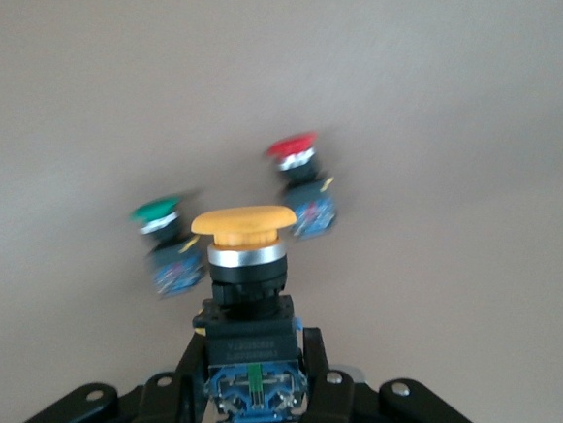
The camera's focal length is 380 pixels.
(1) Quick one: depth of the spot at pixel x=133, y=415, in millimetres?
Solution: about 107 millimetres
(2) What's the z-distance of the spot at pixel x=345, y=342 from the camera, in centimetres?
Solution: about 36.4 centimetres
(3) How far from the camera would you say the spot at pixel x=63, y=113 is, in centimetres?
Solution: about 32.1 centimetres
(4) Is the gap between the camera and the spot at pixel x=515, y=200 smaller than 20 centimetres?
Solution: no
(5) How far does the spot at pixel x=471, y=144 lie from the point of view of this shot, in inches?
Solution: about 12.5 inches
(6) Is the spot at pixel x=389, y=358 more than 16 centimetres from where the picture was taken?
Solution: yes
